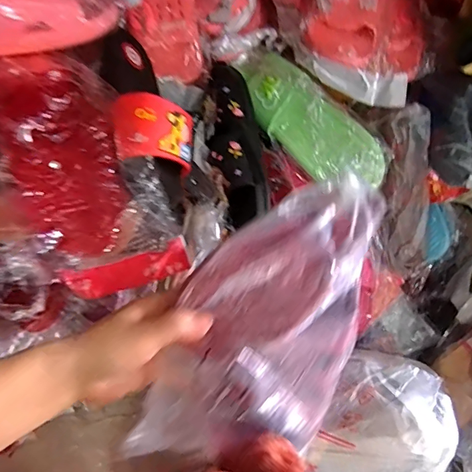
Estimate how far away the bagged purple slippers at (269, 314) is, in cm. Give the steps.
Opposite edges: (375, 190), (124, 455)
Physical size across the line of sight ≈ 30.7 cm
Apparent size = √((375 - 124)² + (455 - 190)²) = 365 px
Focal length ≈ 450 px
Distance = focal length · physical size / apparent size = 450 · 30.7 / 365 = 37.8 cm
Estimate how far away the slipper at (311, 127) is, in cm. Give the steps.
Opposite edges: (240, 63), (376, 186)
Physical size across the line of sight ≈ 28.1 cm
Apparent size = √((376 - 240)² + (186 - 63)²) = 183 px
Distance = focal length · physical size / apparent size = 450 · 28.1 / 183 = 69.1 cm
